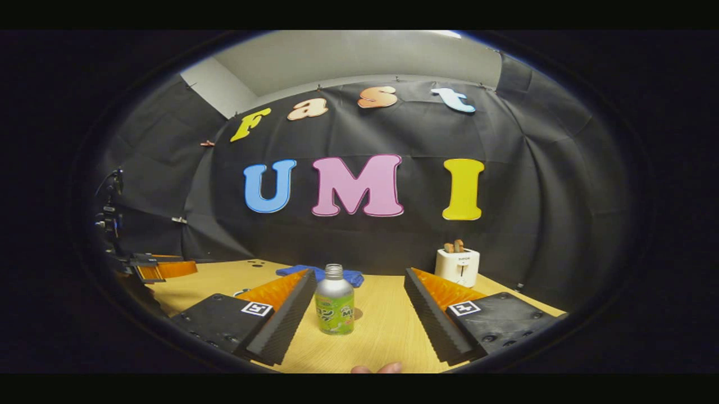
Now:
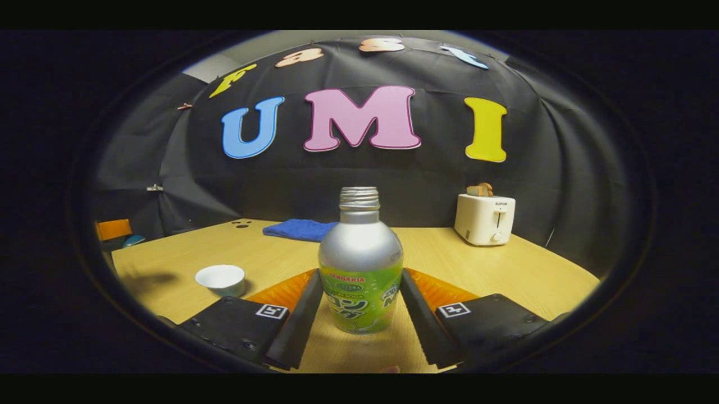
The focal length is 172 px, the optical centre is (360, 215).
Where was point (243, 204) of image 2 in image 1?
[257, 247]
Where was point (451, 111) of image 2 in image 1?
[432, 175]
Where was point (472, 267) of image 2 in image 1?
hidden
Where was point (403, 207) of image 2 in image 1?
[391, 261]
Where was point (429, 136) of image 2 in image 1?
[411, 203]
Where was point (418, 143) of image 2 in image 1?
[401, 211]
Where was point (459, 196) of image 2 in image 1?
[437, 251]
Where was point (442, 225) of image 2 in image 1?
hidden
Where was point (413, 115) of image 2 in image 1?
[398, 185]
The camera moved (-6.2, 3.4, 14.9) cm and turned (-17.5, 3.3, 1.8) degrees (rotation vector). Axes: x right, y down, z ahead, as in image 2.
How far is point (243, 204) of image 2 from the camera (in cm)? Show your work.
In image 1: (257, 247)
Lens distortion: too large to triangulate
Depth ≈ 64.5 cm
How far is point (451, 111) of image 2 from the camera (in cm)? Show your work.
In image 1: (432, 175)
Lens distortion: too large to triangulate
Depth ≈ 39.6 cm
